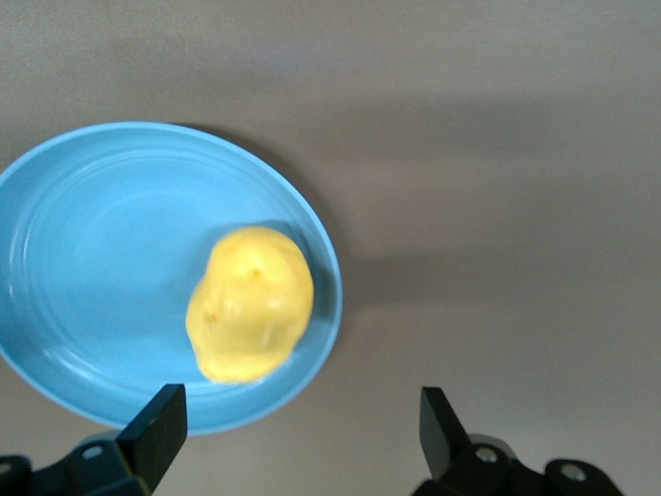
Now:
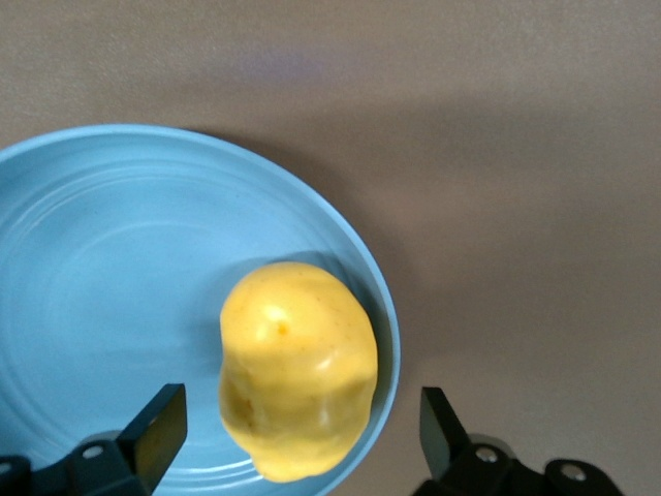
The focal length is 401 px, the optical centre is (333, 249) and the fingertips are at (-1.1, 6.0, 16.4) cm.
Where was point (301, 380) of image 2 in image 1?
[258, 310]
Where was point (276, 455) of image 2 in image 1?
[220, 359]
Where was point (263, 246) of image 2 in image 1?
[244, 213]
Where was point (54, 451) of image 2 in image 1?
[66, 352]
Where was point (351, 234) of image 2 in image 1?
[310, 212]
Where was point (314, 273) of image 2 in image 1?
[280, 237]
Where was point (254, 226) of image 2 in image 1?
[238, 199]
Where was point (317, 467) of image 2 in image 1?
[245, 373]
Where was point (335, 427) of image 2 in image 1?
[268, 347]
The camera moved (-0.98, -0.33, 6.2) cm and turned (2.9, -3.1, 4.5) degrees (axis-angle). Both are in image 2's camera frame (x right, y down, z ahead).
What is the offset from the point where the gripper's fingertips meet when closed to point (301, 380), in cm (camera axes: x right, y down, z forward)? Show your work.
Match in image 1: (258, 310)
Lens distortion: small
Without the rotation = (258, 310) rotated by (-2.9, 3.1, -4.5) degrees = (285, 335)
Shift in y = 335 - 380 = -45 px
Pixels from centre = 335 - 249 = 86 px
Depth = (focal length * move down - pixels from centre * move ahead) / shift = (401 * (-0.33) - 86 * 6.2) / (-45) = (-132.33 - 533.2) / (-45) = -665.53 / (-45) = 14.8 cm
Right of the camera = (x - centre x) * depth / focal length = (301 - 333) * 14.8 / 401 = -1.2 cm
Down from the camera = (y - centre y) * depth / focal length = (380 - 249) * 14.8 / 401 = 4.8 cm
From the fingertips = (right, down, depth) - fingertips = (-1.2, 4.8, 14.8) - (-1.1, 6.0, 16.4) = (-0.1, -1.2, -1.6) cm
Between the fingers? maybe
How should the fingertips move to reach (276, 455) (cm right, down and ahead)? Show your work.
Match in image 1: (220, 359)
Lens distortion: small
Without the rotation = (220, 359) rotated by (-2.9, 3.1, -4.5) degrees = (251, 387)
Shift in y = 387 - 455 = -68 px
Pixels from centre = 387 - 249 = 138 px
Depth = (focal length * move down - pixels from centre * move ahead) / shift = (401 * (-0.33) - 138 * 6.2) / (-68) = (-132.33 - 855.6) / (-68) = -987.93 / (-68) = 14.5 cm
Right of the camera = (x - centre x) * depth / focal length = (276 - 333) * 14.5 / 401 = -2.1 cm
Down from the camera = (y - centre y) * depth / focal length = (455 - 249) * 14.5 / 401 = 7.4 cm
From the fingertips = (right, down, depth) - fingertips = (-2.1, 7.4, 14.5) - (-1.1, 6.0, 16.4) = (-1.0, 1.4, -1.9) cm
Between the fingers? maybe
